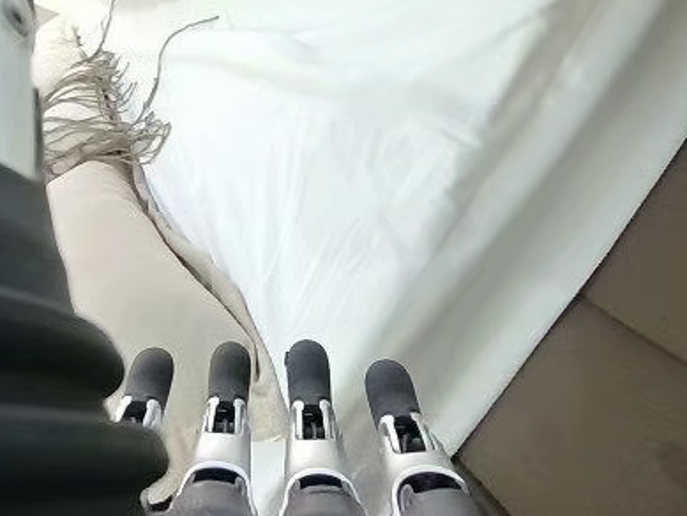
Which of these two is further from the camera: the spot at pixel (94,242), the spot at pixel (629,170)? The spot at pixel (94,242).
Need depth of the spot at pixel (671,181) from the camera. 464mm.
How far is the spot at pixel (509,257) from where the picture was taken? 459mm.
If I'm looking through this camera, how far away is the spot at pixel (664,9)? 410mm.
